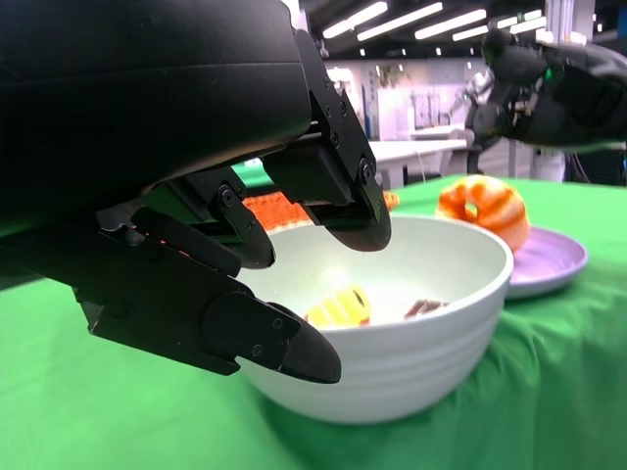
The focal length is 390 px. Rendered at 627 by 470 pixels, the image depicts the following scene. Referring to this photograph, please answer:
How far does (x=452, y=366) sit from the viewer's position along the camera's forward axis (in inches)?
7.49

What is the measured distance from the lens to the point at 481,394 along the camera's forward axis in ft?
0.84

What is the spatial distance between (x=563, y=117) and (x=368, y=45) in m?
5.64

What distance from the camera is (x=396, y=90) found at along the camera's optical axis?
5551 mm

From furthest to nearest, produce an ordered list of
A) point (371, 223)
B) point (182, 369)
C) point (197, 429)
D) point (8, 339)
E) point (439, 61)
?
point (439, 61)
point (8, 339)
point (182, 369)
point (197, 429)
point (371, 223)

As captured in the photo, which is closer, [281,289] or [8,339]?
[281,289]

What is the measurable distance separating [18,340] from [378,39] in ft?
19.13

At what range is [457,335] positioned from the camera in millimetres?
179

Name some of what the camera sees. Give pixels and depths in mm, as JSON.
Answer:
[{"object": "bowl", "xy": [411, 343], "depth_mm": 170}]

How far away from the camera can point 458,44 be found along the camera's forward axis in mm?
5568

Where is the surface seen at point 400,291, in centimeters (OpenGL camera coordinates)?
(6.8, -4.7, -32.6)

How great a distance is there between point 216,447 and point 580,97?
0.40 metres

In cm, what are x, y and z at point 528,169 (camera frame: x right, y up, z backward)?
(183.9, 58.4, -335.2)

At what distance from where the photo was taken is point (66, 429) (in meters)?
0.27

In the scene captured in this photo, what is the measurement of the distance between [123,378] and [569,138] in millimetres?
451

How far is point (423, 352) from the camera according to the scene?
174 mm

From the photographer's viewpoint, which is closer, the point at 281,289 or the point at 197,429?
the point at 197,429

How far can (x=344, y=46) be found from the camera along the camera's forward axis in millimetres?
5313
